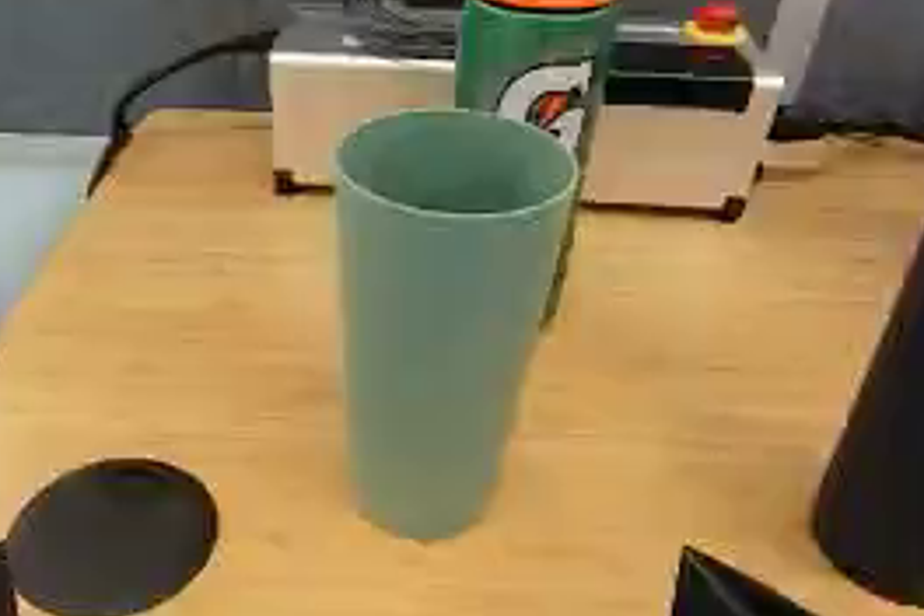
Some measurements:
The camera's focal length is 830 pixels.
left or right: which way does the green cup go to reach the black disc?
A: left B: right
A: left
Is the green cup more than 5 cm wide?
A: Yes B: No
A: Yes
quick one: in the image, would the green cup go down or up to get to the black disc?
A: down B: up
A: down
